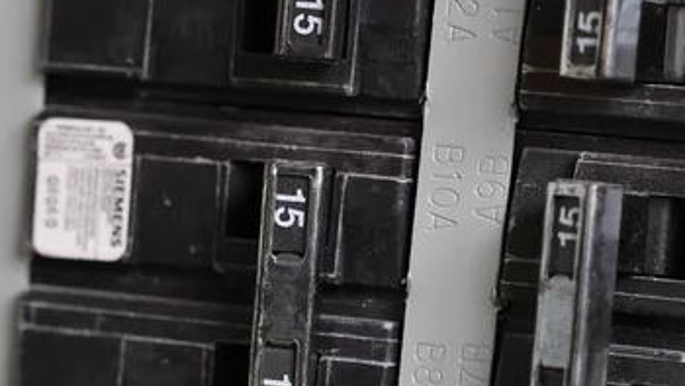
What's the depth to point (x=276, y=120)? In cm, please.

34.0 centimetres

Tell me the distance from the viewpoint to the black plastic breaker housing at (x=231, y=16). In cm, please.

33.8 centimetres

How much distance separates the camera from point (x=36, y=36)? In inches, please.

13.6 inches

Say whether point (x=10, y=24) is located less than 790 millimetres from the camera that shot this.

yes

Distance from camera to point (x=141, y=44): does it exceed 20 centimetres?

yes

